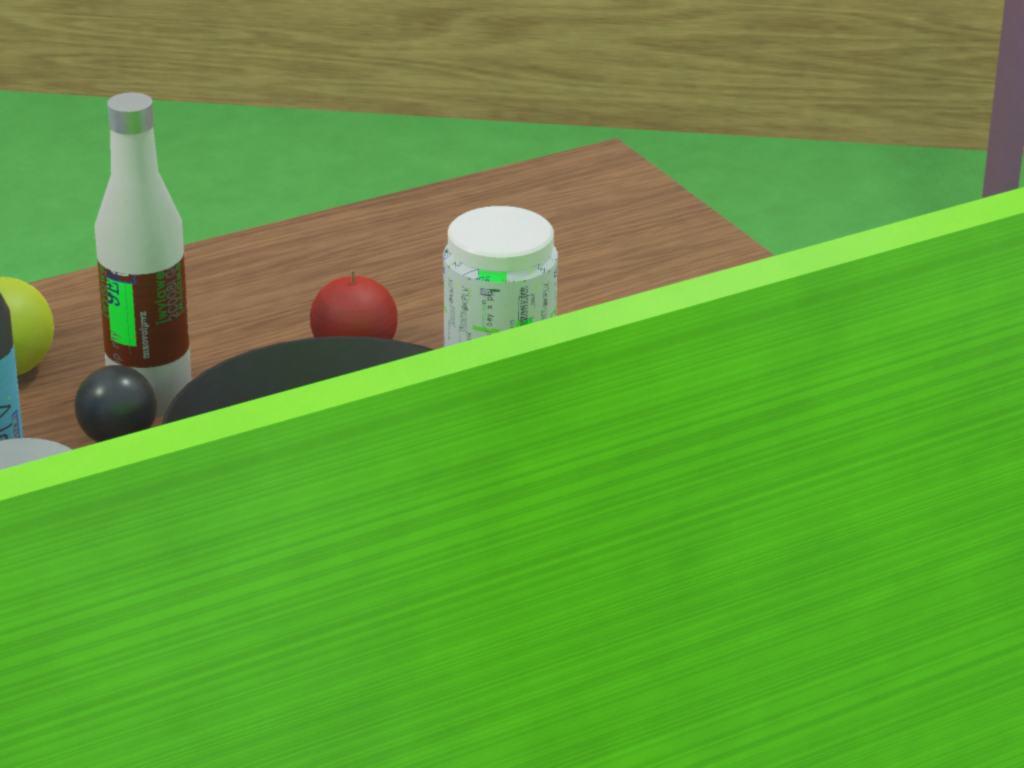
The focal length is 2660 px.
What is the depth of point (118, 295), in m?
1.842
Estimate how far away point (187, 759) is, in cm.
112.9
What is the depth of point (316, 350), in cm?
189.5
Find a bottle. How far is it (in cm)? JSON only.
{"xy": [142, 257], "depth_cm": 182.4}
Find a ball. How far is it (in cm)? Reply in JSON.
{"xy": [114, 403], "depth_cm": 181.9}
